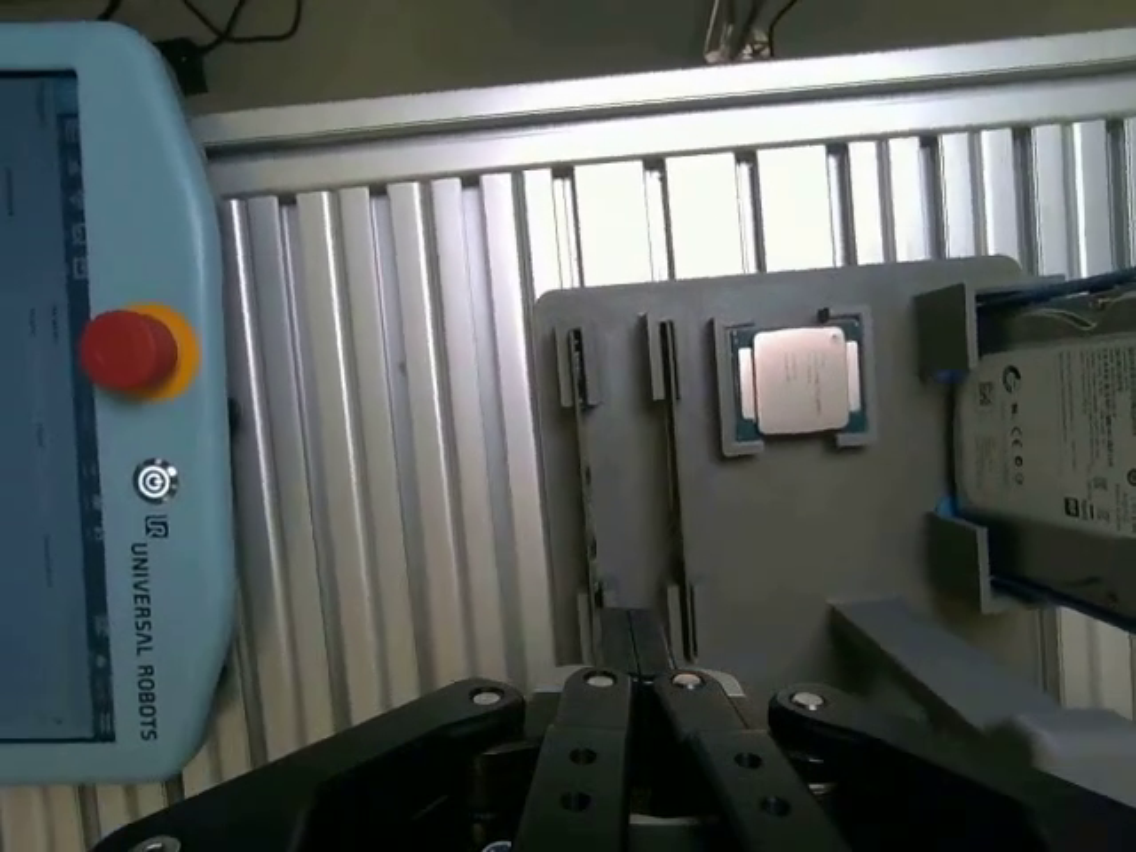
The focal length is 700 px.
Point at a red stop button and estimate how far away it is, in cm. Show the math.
Pixel: (128, 350)
Edges: (128, 311), (128, 391)
Size in pixels = 391 - 311 = 80 px
True size ≈ 2.8 cm
Distance from the camera = focal length × true size / size in pixels = 700 × 2.8 / 80 = 24.5 cm
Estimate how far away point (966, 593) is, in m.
0.273
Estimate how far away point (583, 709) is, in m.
0.099
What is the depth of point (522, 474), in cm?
30.6
